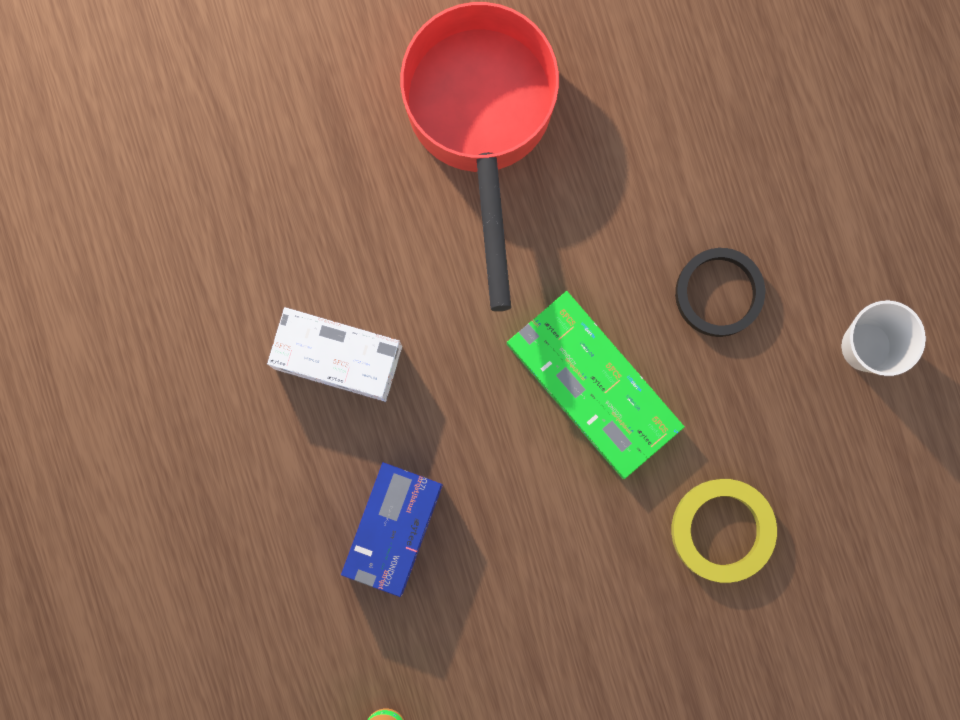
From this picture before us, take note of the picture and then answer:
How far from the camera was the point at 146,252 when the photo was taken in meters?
1.988

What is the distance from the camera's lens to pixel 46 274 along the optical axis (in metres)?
1.986

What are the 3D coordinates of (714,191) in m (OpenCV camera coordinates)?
(0.263, -0.189, 1.994)

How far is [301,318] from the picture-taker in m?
1.907

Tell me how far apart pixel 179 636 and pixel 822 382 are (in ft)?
2.506

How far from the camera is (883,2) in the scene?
2.011 m

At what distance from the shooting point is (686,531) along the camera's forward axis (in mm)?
1940

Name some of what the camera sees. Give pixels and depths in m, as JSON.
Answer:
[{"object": "pot", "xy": [481, 104], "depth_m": 1.998}]

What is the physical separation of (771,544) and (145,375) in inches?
28.14

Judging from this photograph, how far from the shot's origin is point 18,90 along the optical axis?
2003mm

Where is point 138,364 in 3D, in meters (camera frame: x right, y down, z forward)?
(-0.380, 0.005, 1.978)

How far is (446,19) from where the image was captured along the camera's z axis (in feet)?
6.360

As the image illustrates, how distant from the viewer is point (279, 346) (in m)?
1.905

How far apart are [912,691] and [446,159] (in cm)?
77.7

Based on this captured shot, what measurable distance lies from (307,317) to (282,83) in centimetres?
28.5
